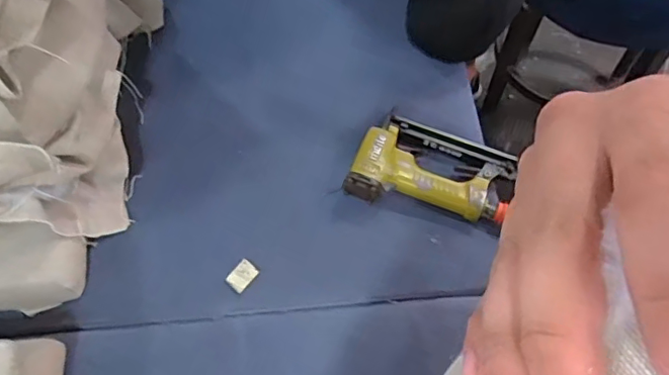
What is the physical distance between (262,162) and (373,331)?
0.855 feet

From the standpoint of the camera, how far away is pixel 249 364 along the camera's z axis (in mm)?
659

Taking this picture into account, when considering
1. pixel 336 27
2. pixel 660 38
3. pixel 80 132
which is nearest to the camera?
pixel 80 132

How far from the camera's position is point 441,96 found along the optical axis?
797 millimetres

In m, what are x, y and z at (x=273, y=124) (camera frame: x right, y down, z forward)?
(-0.085, -0.088, 0.791)

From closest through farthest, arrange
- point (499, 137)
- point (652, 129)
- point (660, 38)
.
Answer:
point (652, 129)
point (660, 38)
point (499, 137)

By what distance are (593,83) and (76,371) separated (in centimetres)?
159.1

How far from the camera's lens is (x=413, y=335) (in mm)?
675

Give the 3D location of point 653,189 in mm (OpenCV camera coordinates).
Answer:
(70, 0, 126)

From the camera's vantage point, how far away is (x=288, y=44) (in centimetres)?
87.1

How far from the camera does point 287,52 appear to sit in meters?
0.862

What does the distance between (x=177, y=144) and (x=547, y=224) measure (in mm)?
682

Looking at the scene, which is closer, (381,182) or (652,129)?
(652,129)

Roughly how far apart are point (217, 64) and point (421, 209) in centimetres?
38.5

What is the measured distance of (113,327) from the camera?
678 mm

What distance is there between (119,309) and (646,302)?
0.664 m

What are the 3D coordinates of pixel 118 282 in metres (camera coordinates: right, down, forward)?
(-0.268, 0.118, 0.697)

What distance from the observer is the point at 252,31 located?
87.2 cm

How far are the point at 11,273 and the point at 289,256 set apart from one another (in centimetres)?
31.7

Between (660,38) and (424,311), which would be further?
(660,38)

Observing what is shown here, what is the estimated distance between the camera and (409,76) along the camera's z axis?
83.1cm

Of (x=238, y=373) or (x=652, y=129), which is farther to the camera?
(x=238, y=373)

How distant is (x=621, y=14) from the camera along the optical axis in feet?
3.720
